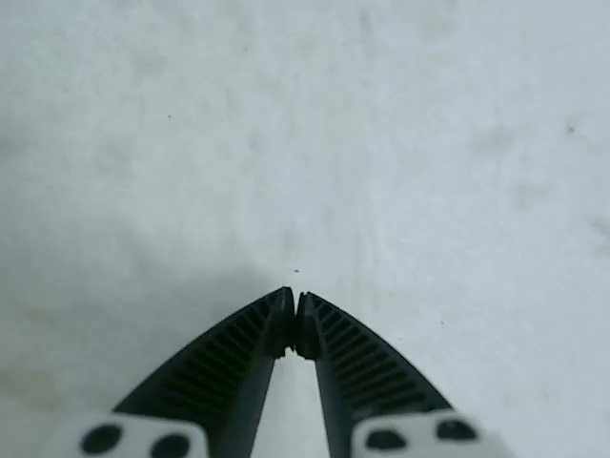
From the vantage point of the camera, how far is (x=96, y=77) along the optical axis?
0.133 m

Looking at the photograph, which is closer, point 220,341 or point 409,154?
point 220,341

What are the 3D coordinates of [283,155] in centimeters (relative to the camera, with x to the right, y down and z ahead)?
(-1.1, -2.5, 14.4)

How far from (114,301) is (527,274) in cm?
14.2

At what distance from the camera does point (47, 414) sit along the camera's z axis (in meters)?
0.124

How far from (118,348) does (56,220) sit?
0.042 meters

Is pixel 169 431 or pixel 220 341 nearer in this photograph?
pixel 169 431

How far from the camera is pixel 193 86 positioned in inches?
5.48

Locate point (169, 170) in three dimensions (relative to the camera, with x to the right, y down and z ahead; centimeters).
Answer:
(-4.6, -1.9, 13.6)

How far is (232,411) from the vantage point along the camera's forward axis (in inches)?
3.27

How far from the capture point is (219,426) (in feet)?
0.261

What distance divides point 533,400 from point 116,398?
0.463 feet

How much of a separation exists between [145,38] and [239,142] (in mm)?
44

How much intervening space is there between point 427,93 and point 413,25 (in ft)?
0.084

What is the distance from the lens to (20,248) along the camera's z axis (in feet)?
0.411

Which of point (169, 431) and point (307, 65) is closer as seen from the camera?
point (169, 431)

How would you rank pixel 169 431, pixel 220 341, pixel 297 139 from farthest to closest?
pixel 297 139 > pixel 220 341 > pixel 169 431

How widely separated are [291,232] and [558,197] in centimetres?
10.3

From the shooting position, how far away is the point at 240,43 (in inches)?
5.64

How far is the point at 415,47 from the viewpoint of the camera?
0.513 feet

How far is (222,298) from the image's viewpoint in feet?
0.447

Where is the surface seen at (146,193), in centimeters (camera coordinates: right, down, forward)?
(-5.3, -1.1, 13.4)

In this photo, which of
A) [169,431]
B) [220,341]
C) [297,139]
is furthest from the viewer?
[297,139]
